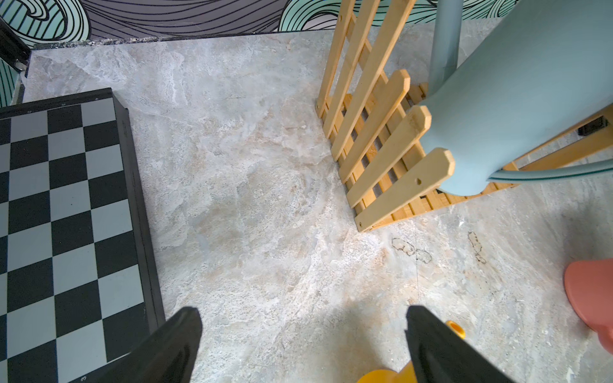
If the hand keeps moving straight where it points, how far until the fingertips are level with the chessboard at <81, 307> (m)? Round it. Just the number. 0.07
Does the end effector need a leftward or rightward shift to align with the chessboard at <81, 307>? left
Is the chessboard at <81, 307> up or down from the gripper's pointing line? down
